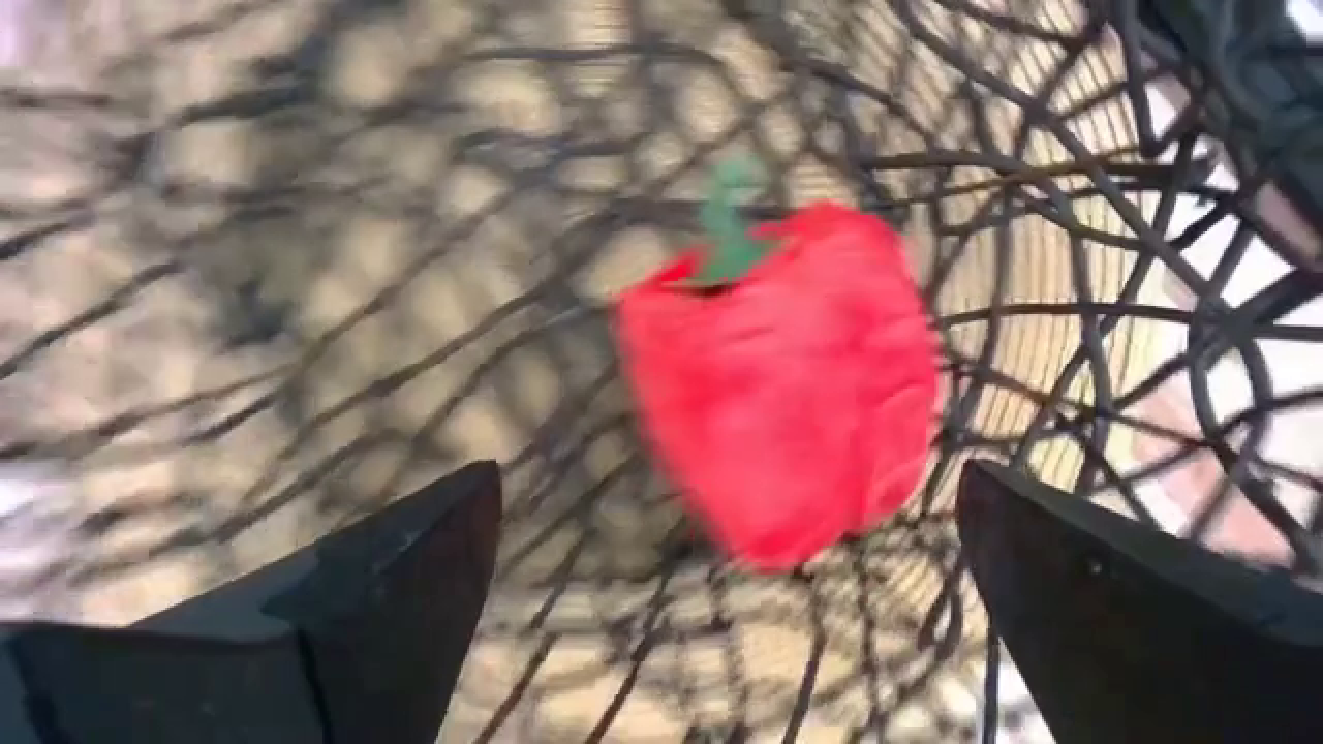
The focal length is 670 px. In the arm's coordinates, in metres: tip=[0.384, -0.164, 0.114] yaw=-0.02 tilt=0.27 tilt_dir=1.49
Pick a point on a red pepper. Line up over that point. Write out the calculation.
Red pepper: at (782, 385)
Spot straight below the gripper: (706, 435)
Offset right in the picture ≈ 0.018 m
Offset up in the picture ≈ 0.011 m
Picture right, in the arm's axes = (cos(yaw), sin(yaw)) = (cos(-0.02), sin(-0.02)) = (1.000, -0.020)
Picture up, in the arm's axes = (-sin(yaw), cos(yaw)) = (0.020, 1.000)
Move = offset right × picture right + offset up × picture up = 0.018 × (1.000, -0.020) + 0.011 × (0.020, 1.000) = (0.018, 0.011) m
New position = tip + move = (0.384, -0.164) + (0.018, 0.011) = (0.402, -0.153) m
Distance to move = √(0.018² + 0.011²) = 0.021 m
Lined up already (within 0.02 m)? 0.021 ≥ 0.02, so no
